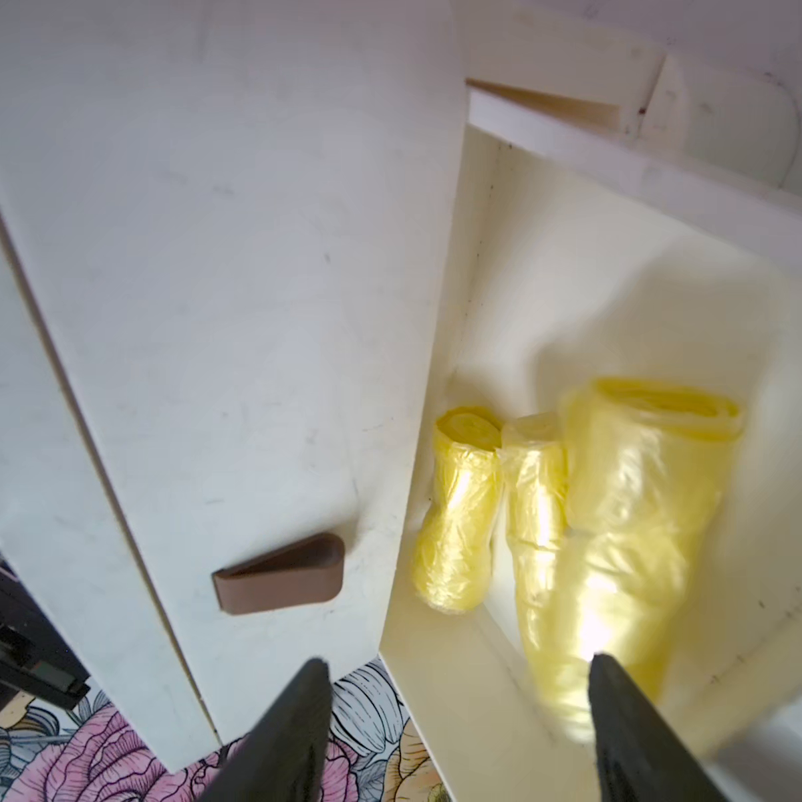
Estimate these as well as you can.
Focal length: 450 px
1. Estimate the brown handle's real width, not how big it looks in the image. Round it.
2 cm.
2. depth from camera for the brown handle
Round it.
14 cm.
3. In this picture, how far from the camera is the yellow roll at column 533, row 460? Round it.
15 cm.
